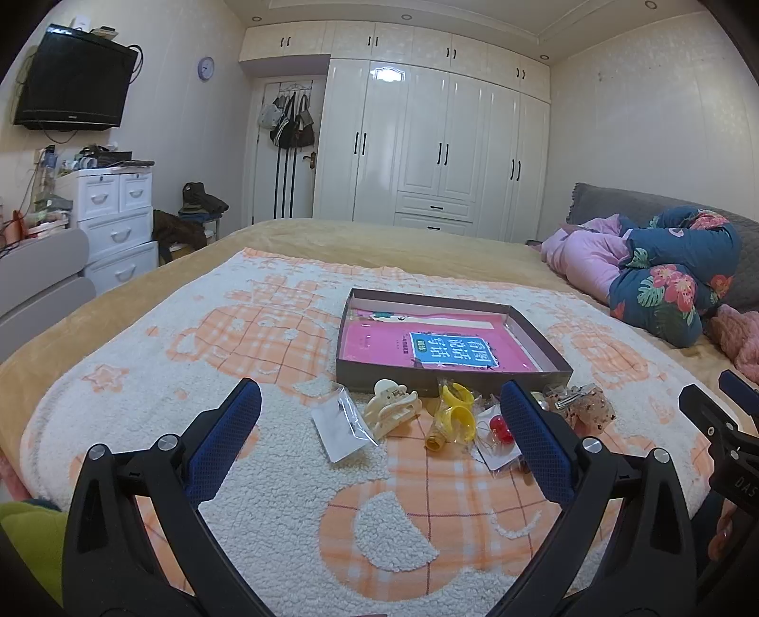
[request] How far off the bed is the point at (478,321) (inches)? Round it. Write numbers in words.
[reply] Zero inches.
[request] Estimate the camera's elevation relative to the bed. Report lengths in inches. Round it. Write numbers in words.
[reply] Eight inches.
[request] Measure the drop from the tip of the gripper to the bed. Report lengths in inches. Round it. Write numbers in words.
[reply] Five inches.
